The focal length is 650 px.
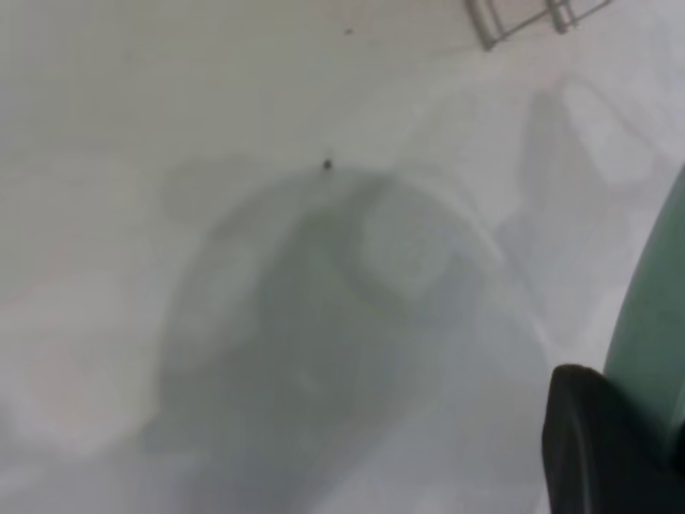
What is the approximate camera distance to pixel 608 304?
403 mm

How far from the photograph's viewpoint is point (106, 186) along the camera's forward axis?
0.215 meters

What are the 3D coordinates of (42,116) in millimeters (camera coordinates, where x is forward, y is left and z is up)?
(207, 96, 46)

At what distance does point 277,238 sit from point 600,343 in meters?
0.229

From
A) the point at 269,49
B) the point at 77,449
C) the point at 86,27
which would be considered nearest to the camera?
the point at 77,449

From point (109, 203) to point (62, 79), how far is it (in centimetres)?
4.2

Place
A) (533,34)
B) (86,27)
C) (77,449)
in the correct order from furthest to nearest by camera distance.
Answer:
(533,34)
(86,27)
(77,449)

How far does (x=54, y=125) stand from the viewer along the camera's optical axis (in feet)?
0.684

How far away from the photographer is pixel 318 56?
0.286 meters

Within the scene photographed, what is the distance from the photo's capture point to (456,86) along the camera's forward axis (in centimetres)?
34.5

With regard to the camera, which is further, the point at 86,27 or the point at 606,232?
the point at 606,232

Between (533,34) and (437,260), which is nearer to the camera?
(437,260)

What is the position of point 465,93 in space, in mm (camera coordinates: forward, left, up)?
(349, -61, 91)

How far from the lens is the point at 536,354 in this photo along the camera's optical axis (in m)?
0.346

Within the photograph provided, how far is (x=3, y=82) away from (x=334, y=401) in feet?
0.515

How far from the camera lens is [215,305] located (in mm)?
231

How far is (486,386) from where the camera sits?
315 mm

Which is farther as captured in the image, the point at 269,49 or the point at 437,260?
the point at 437,260

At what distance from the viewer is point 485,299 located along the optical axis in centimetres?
32.7

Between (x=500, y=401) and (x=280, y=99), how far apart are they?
176 millimetres

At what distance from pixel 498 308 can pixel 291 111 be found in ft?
0.474

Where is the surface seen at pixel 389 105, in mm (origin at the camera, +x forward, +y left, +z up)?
(309, -18, 75)

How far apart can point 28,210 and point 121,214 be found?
28 mm
